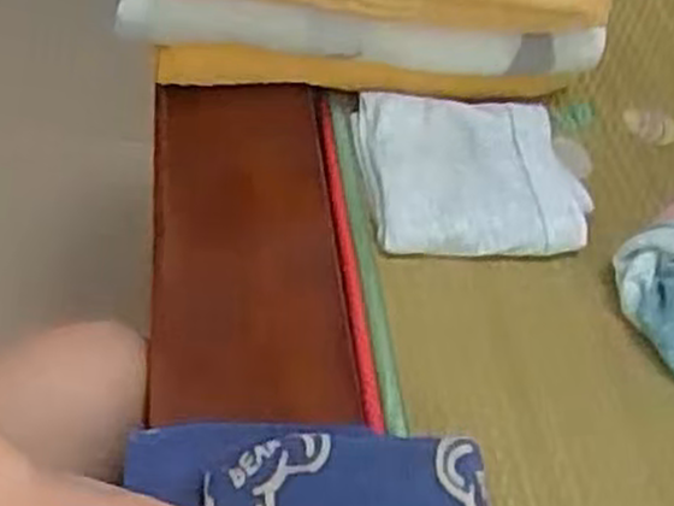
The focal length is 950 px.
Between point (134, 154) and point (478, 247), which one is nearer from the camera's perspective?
point (478, 247)

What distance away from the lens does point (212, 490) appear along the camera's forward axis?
1.593 ft

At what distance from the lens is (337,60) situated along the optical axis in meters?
0.68

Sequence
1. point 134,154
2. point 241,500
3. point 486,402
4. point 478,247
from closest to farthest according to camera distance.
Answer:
point 241,500, point 486,402, point 478,247, point 134,154

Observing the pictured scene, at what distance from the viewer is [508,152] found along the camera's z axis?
0.71 metres

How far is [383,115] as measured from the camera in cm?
71.2

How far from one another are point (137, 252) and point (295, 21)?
1203 mm

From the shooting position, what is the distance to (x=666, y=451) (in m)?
0.59

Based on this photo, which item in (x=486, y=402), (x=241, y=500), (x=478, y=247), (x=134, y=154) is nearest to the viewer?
(x=241, y=500)

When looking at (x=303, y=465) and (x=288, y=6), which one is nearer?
(x=303, y=465)

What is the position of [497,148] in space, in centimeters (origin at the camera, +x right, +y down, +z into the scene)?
(11.3, -7.7, 70.9)

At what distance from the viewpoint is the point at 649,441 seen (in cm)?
59.7

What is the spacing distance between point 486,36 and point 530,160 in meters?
0.10

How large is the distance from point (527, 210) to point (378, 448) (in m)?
0.23

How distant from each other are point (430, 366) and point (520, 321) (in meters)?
0.07

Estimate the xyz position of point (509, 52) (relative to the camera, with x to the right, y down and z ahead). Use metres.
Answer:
(0.122, -0.146, 0.701)

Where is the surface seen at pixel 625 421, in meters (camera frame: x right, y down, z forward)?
(0.165, 0.096, 0.606)

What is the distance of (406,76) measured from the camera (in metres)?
0.71

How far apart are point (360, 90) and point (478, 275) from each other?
6.70 inches

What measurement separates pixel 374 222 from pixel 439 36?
0.14 meters

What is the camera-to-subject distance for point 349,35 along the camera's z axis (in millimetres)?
657

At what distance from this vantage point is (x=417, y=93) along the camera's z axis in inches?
28.94

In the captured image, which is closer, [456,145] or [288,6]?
[288,6]
